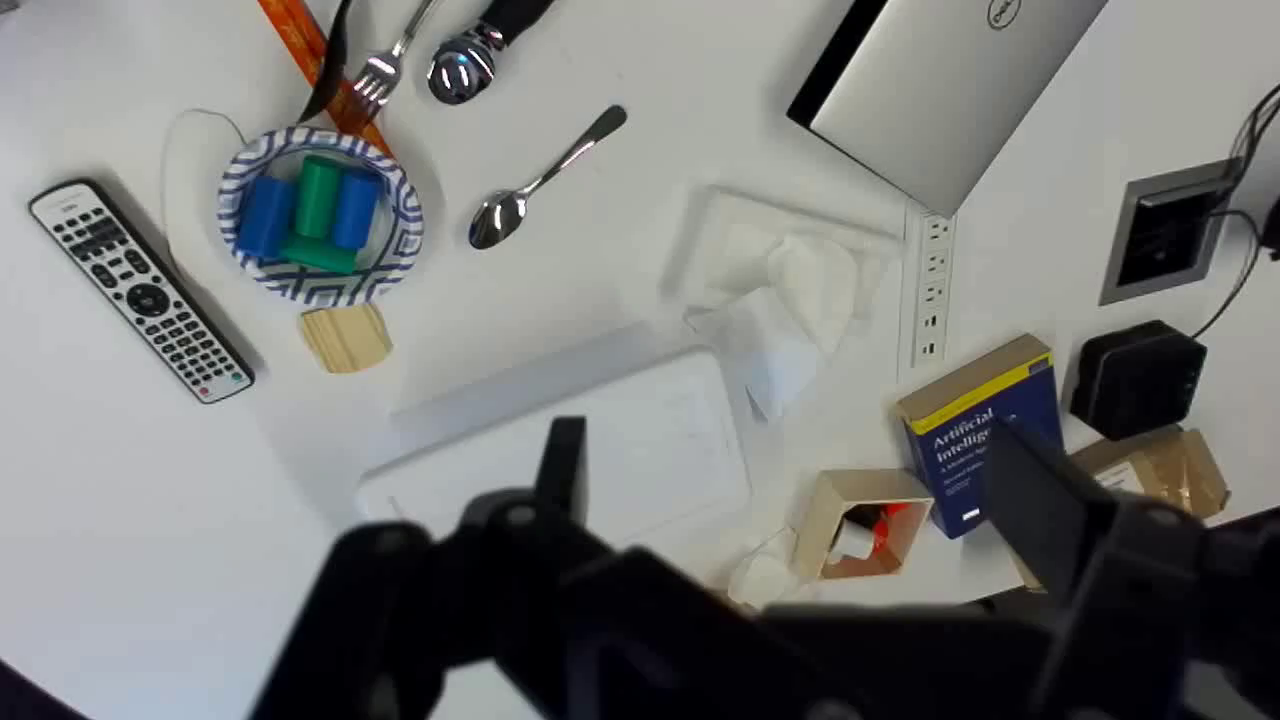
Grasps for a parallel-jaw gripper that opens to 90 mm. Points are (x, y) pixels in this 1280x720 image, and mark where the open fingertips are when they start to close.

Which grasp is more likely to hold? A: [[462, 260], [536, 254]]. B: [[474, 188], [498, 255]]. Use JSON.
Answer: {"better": "B", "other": "misses"}

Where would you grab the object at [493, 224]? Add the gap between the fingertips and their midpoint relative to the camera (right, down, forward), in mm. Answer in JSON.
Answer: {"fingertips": [[480, 191], [508, 244]], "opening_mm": 54, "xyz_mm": [-134, -130, 659]}

